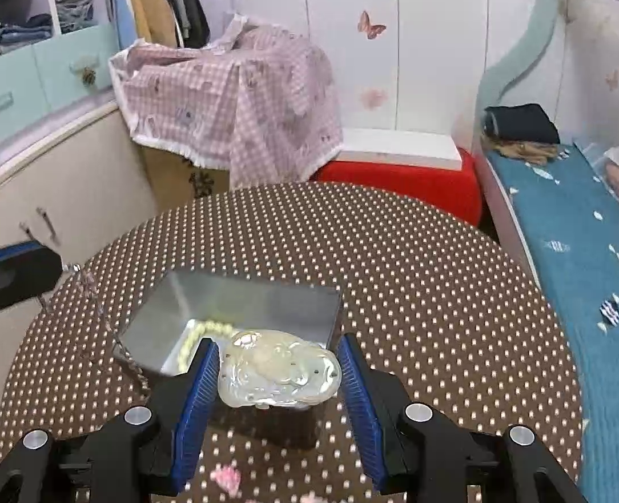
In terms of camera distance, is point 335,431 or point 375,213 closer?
point 335,431

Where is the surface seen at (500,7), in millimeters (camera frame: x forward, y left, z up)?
(1094, -859, 1052)

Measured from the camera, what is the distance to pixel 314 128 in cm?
134.7

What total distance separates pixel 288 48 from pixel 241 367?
1291 mm

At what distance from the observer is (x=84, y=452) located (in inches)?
2.40

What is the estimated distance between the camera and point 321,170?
4.629ft

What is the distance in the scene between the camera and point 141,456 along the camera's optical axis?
6.3 centimetres

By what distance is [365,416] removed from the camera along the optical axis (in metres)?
0.082

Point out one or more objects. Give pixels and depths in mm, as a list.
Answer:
- pale carved jade pendant [280,370]: 116 mm
- open grey metal box [276,301]: 270 mm
- bench [424,295]: 332 mm

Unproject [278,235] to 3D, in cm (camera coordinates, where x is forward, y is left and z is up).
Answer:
(42.3, 3.7, 1.9)

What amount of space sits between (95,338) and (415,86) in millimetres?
1596

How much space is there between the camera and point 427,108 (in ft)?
4.939

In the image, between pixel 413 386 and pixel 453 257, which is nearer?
pixel 413 386

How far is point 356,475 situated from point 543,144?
4.885 feet

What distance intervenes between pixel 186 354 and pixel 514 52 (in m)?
1.683

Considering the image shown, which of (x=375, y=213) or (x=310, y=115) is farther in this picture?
(x=310, y=115)

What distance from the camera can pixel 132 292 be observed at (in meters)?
0.358

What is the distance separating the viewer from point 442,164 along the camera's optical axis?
1337 millimetres
